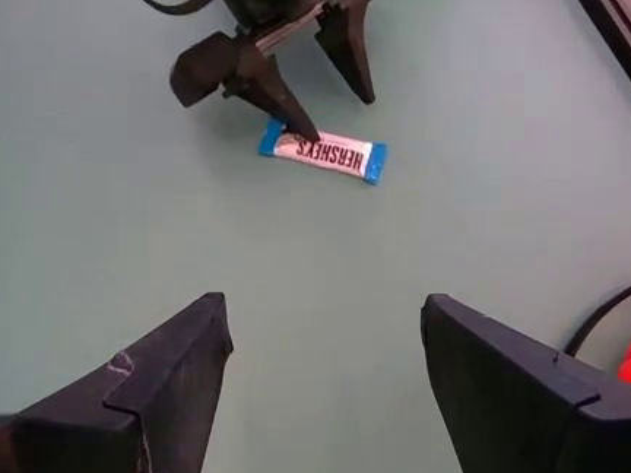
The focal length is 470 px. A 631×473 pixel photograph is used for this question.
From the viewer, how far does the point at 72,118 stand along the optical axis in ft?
1.24

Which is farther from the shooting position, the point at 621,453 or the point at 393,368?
the point at 393,368

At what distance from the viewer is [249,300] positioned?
1.095 feet

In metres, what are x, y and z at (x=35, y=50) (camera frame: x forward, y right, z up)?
(0.399, -0.244, 0.162)

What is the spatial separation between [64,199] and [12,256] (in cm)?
5.6

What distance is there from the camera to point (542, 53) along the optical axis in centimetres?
42.7

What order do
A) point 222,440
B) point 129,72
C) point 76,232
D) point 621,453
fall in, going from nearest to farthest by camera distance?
point 621,453 → point 222,440 → point 76,232 → point 129,72

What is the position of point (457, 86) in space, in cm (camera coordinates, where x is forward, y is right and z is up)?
(40.9, 12.0, 12.7)

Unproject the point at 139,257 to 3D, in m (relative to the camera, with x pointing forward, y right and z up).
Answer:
(0.339, -0.128, -0.015)

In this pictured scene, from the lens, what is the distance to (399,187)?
0.37 m

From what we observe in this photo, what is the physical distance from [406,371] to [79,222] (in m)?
0.26

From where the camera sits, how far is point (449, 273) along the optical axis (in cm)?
35.0

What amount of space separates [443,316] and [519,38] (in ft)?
1.37

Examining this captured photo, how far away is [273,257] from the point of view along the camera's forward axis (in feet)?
1.14

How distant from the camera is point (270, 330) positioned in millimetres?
327

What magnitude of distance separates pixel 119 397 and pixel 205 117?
0.35 meters

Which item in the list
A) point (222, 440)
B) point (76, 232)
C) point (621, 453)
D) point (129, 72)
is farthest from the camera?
point (129, 72)

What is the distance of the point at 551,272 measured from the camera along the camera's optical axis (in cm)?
35.6

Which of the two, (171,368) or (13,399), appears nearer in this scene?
(171,368)

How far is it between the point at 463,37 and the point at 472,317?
399 millimetres

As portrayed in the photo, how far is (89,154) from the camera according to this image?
0.37 metres

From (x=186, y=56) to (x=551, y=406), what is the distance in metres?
0.31

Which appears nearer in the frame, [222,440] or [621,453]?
[621,453]
